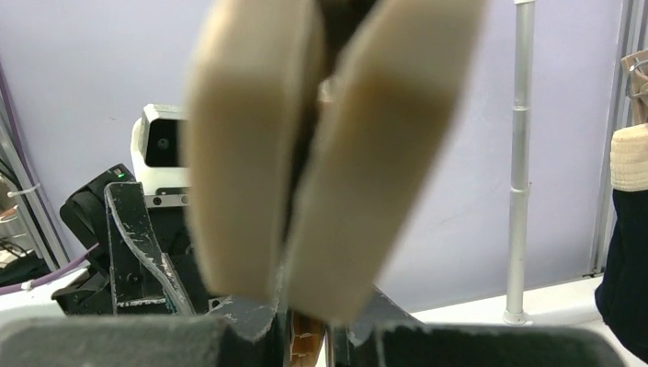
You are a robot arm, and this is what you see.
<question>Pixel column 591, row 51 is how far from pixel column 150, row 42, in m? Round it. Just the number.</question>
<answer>0.72</answer>
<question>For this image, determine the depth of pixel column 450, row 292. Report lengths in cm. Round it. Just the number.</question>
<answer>82</answer>
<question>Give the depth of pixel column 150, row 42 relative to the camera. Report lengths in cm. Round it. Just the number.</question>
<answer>61</answer>
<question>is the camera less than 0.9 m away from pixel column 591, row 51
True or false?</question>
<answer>True</answer>
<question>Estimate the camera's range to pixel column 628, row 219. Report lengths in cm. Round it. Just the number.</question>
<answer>26</answer>
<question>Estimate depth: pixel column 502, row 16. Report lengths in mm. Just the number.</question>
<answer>642</answer>
